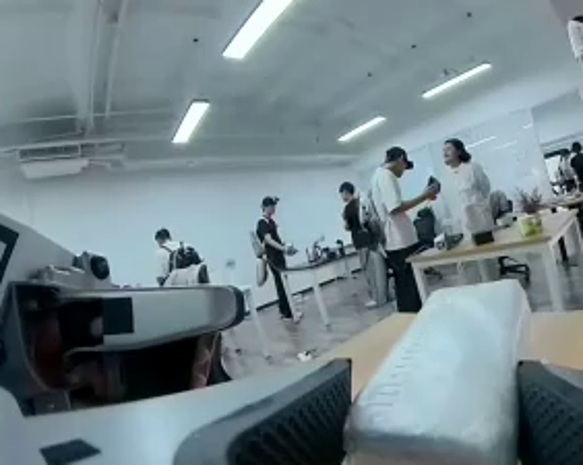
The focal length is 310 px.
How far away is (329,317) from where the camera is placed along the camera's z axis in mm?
4127

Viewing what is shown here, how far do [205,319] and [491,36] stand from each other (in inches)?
222.50

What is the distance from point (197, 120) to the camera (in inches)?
167.74

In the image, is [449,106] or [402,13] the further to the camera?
[449,106]

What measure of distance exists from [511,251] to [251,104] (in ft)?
17.59

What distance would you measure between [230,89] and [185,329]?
219.39 inches

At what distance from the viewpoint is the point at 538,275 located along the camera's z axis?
8.548 feet

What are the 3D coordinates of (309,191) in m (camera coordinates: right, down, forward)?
(0.320, -0.799, 6.247)

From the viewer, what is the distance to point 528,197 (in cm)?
156.2

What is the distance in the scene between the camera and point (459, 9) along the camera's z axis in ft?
10.71

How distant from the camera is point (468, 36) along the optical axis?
12.617 ft

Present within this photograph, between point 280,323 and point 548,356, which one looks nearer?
point 548,356

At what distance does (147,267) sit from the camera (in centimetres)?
544.8

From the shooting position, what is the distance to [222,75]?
465.2 centimetres

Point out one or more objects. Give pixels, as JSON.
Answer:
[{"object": "tissue pack", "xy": [445, 391]}]

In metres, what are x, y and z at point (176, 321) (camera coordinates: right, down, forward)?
(-0.064, 0.047, 0.180)

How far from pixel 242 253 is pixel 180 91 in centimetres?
278.0

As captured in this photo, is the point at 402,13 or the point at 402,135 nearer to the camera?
the point at 402,13
